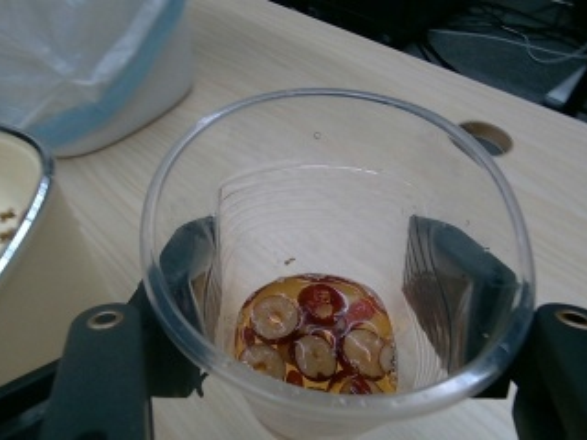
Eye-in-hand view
Q1. Looking at this photo, is the surface at (145, 332) farther from the camera than the surface at (340, 61)? Write 1 for yes and 0 for no.
A1. 0

Q2. Give the depth of the surface at (96, 314) relative to the camera. Give it in centimetres. Just the number.
A2. 6.9

Q3. Depth of the surface at (57, 99) from the viewer in centimetres? Just the number.
A3. 27.3

Q4. Can you see whether the surface at (22, 239) or the surface at (134, 129) is farther from the camera?
A4. surface at (134, 129)

Q5. I'd like the distance from the camera to the surface at (272, 83). Give it in centimetres. Just the number.
A5. 40.4

Q6. how far apart the surface at (96, 314) and the surface at (145, 332)
Give it in centimetres. Just the number.
A6. 1.0

Q7. How far does the surface at (340, 61) sit from the surface at (134, 129) in centimetres? Just the number.
A7. 22.9

